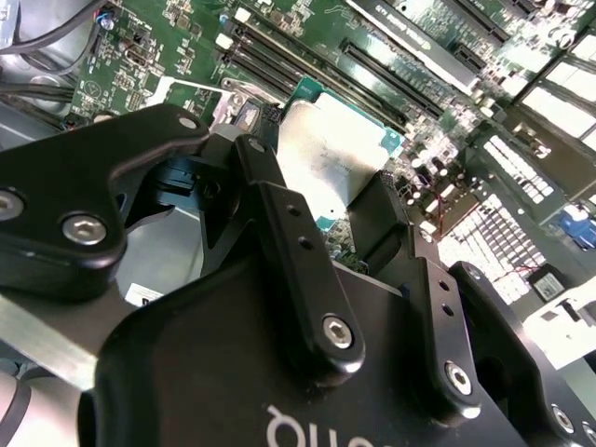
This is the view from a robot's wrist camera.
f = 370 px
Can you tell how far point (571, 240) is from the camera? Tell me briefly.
The camera is 210 mm from point (571, 240).
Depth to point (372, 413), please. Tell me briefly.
I'd estimate 66 mm.
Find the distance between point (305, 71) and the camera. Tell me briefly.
265 mm from the camera.
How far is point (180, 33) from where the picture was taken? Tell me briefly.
Roughly 253 mm.
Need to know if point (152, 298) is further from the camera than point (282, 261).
yes
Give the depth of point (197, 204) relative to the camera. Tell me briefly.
Roughly 110 mm.
